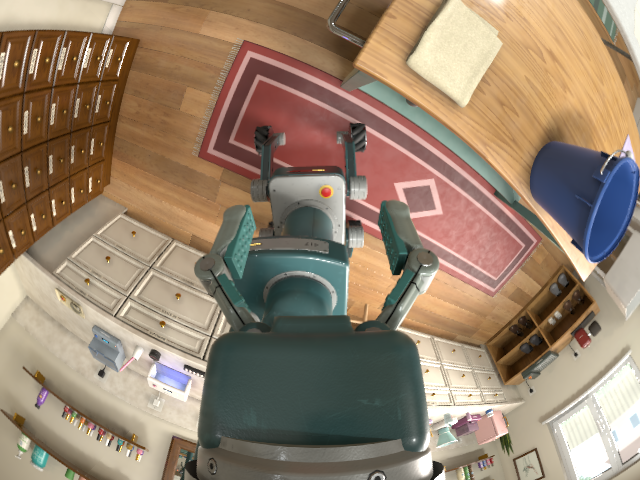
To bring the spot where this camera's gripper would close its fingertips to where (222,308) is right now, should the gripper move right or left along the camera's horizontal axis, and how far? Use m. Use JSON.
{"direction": "left", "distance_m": 0.033}

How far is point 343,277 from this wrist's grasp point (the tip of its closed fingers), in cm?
40.7

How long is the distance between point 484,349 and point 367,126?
2.479m

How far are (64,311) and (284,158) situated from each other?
1480 mm

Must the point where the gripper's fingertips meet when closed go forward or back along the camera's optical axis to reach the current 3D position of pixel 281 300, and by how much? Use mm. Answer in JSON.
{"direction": "forward", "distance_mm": 335}

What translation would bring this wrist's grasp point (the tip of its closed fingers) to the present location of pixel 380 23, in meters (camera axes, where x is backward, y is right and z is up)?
(-0.175, 0.102, 0.348)

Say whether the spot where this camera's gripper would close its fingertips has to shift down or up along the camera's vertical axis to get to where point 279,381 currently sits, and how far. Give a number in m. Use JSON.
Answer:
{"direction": "down", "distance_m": 0.043}

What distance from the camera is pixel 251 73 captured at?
96.6 cm

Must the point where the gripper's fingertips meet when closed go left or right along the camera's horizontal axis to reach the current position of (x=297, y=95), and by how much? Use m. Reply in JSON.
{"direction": "left", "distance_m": 0.104}

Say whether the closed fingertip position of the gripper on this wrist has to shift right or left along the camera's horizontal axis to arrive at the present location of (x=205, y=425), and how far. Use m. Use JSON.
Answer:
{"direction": "left", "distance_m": 0.024}

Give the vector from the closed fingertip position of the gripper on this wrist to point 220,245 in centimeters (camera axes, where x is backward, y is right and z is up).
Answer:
(2.2, -3.9, -1.3)

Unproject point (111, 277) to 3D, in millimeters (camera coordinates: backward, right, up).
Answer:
(-914, -1026, -184)

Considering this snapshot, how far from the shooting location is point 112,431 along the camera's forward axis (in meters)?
0.609

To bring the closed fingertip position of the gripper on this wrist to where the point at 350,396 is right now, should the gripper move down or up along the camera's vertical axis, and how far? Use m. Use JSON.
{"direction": "down", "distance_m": 0.046}

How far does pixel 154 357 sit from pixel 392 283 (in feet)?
4.806

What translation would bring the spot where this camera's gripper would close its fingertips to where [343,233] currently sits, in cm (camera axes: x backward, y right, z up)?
(-77.6, 8.7, 1.2)

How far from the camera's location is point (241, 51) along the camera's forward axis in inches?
35.52

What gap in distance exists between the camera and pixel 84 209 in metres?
1.088

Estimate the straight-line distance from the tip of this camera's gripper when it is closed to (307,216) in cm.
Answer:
64.3

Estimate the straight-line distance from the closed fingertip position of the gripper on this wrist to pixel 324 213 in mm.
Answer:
709
